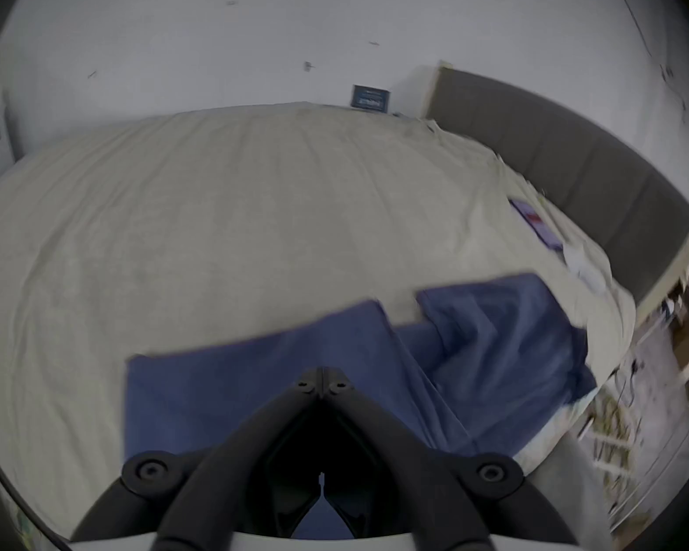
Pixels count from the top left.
Distance from camera to the surface at (248, 152): does it exceed 70 cm? Answer yes or no.
No.
depth from camera for the surface at (431, 57)
82.7 cm.
When you look at this photo, can you tell me which of the two, the surface at (266, 45) or the surface at (237, 306), is positioned farther away from the camera that took it?
The surface at (266, 45).
The surface at (248, 152) and the surface at (266, 45): distance?
71.4 cm.
Estimate the true distance between the surface at (129, 332) and the surface at (431, 57).
140.8 cm.
Could you estimate how far the surface at (191, 163) is from the camera?
35.5 cm.
